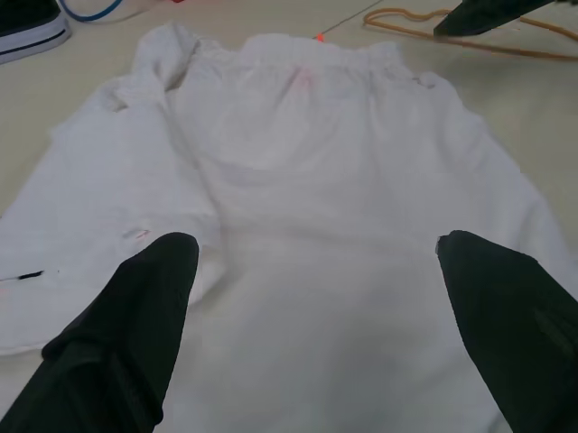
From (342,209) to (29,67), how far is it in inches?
14.47

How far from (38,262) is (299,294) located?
0.432 ft

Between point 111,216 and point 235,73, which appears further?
point 235,73

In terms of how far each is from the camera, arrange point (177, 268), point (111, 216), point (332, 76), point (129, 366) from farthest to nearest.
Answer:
point (332, 76), point (111, 216), point (177, 268), point (129, 366)

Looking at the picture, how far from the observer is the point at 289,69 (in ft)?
0.97

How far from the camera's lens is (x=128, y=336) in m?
0.06

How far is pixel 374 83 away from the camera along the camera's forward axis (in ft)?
0.90

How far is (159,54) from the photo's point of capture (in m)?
0.31

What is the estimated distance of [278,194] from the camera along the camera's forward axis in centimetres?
21.5

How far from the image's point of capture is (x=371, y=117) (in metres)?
0.25

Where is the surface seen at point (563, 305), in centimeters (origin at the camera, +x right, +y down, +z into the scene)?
(4.9, 1.5, 6.3)

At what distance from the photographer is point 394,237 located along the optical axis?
0.629 ft

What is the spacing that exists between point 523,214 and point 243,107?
19.8cm

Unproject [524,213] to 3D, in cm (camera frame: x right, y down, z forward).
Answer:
(13.3, -0.3, 19.7)

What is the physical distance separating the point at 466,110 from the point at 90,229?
259mm

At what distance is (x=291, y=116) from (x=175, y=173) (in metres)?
0.10

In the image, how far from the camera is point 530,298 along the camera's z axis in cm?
6.5

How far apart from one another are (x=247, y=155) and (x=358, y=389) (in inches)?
6.18

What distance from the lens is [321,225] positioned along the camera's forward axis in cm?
19.9

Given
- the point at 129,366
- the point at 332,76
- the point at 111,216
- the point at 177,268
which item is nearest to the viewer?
the point at 129,366

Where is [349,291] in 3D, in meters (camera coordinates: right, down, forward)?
(0.030, 0.035, 0.170)

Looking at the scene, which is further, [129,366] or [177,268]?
[177,268]
